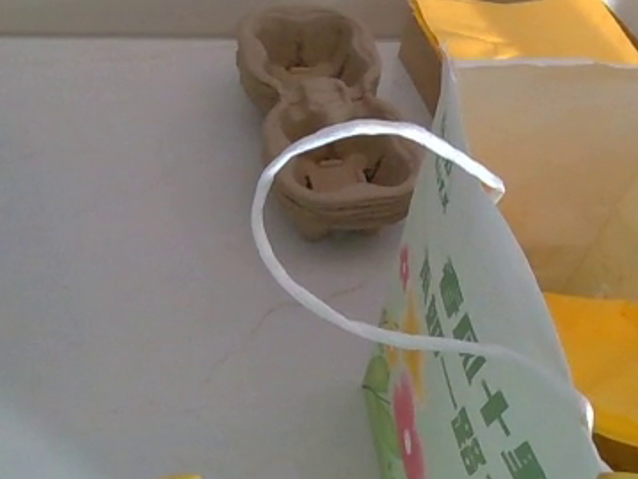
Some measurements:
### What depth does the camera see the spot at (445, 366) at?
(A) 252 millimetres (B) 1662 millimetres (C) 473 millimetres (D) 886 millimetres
(A)

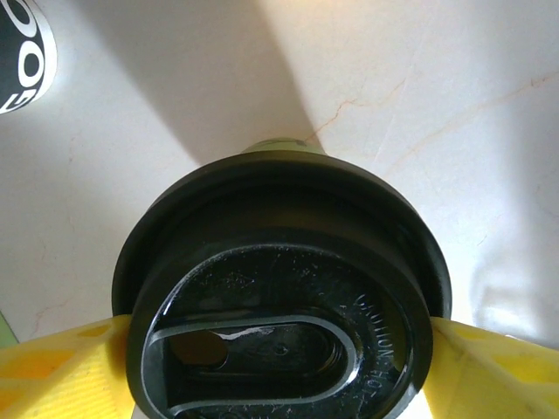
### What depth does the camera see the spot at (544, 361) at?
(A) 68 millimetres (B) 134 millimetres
(A)

